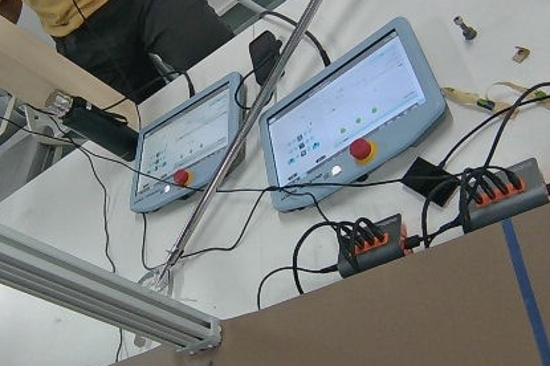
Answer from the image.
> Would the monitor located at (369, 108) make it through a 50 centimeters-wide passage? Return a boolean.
True
